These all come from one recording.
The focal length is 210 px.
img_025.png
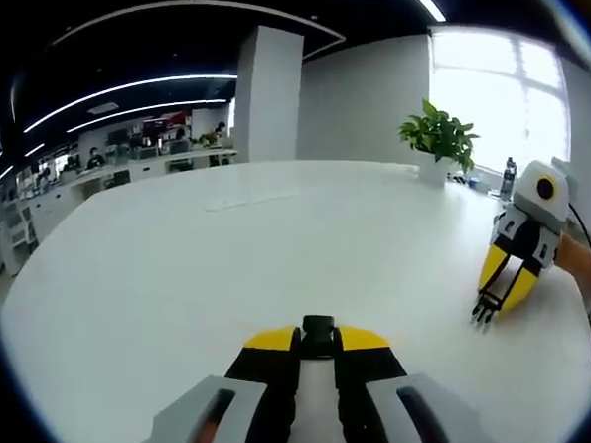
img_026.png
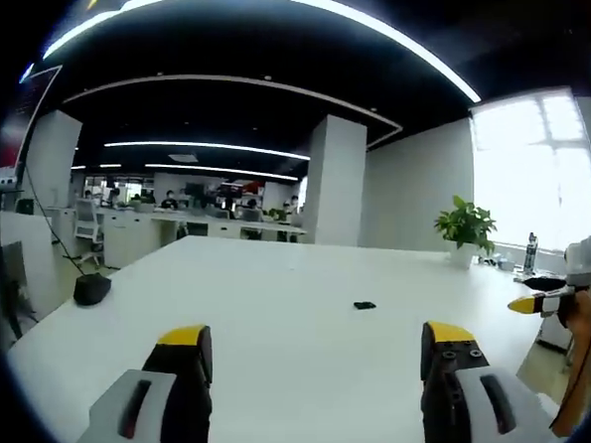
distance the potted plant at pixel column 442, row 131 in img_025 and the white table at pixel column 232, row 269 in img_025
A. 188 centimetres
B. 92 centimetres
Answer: B
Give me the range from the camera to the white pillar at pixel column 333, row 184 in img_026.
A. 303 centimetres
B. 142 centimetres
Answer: A
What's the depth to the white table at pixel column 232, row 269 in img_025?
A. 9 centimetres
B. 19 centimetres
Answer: B
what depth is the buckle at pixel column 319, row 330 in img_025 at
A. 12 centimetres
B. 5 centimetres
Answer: A
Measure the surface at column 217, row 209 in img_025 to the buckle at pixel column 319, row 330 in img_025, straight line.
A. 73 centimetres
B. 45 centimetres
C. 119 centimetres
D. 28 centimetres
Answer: D
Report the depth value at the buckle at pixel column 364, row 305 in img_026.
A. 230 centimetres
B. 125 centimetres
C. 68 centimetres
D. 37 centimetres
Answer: D
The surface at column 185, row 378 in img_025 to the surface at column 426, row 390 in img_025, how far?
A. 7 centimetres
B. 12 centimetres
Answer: B
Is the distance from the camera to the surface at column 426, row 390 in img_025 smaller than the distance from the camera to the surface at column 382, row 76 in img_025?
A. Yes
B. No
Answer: A
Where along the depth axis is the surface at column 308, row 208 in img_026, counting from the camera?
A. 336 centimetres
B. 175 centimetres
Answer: A
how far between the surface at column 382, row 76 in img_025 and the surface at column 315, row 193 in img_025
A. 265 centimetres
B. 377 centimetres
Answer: A
